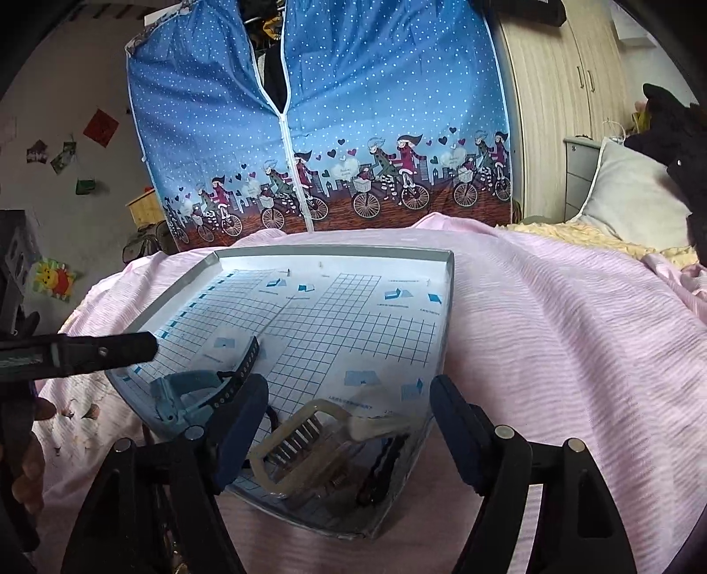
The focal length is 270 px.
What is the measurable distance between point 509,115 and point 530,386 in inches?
39.32

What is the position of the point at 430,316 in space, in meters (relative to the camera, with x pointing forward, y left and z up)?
(0.225, -0.069, -0.008)

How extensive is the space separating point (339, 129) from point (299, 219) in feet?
1.21

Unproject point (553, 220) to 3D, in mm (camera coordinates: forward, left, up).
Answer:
(828, -829, 353)

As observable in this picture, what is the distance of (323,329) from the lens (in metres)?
0.24

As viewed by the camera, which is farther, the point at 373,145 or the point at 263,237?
the point at 373,145

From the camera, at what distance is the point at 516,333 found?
177 mm

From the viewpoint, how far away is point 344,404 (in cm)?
17.3

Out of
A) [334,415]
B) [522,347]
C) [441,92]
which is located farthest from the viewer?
[441,92]

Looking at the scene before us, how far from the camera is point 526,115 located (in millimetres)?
629

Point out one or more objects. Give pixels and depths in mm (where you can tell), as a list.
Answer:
- blue cloth wardrobe [376,111]: 682 mm
- see-through comb [305,446]

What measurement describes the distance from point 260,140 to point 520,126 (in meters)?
0.94

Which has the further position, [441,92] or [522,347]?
[441,92]

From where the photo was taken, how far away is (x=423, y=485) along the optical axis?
0.12m

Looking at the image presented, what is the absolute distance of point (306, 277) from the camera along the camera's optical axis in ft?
1.04

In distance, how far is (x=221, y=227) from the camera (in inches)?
40.21

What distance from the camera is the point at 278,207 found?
939 millimetres

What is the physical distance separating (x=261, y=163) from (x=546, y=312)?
96.2 centimetres
